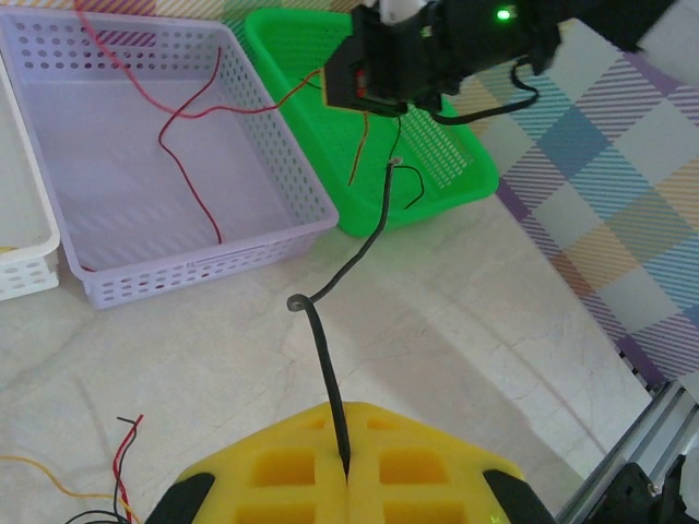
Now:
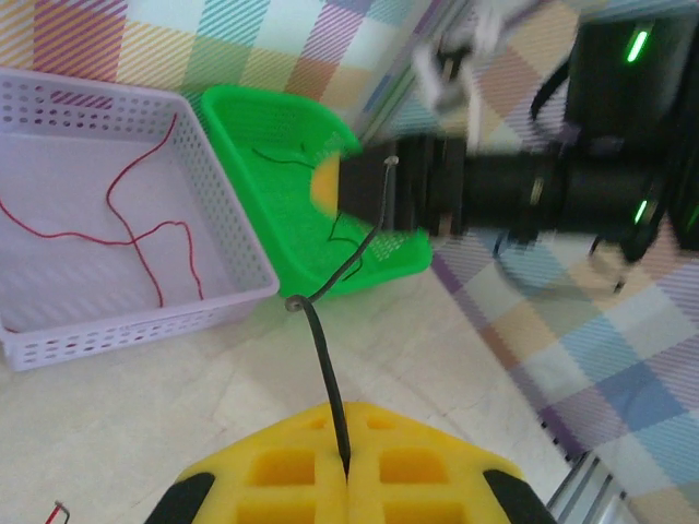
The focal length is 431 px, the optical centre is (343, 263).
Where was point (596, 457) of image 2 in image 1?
[681, 387]
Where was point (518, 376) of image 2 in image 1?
[593, 305]
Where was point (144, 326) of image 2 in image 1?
[209, 263]
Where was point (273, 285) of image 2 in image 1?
[332, 217]
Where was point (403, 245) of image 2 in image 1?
[466, 170]
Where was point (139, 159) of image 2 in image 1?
[188, 98]
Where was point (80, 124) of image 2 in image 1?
[128, 66]
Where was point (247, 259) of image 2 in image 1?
[304, 192]
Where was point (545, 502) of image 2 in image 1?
[623, 431]
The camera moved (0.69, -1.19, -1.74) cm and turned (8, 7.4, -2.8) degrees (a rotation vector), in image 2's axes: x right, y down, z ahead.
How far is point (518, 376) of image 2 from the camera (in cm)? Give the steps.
Same point in image 1: (593, 305)
Lens distortion: small
Corrected for the turn = (593, 305) rotated by (-8, -7.4, 2.8) degrees = (525, 373)
Disparity in x = 525 - 518 = 7 px, too small to triangulate
Estimated depth ~ 79.0 cm
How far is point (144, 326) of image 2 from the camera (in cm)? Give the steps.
Same point in image 1: (209, 263)
Lens distortion: small
Corrected for the turn = (209, 263) rotated by (-8, -7.4, 2.8) degrees = (142, 317)
Disparity in y = 317 - 326 = -9 px, too small to triangulate
Estimated depth ~ 40.3 cm
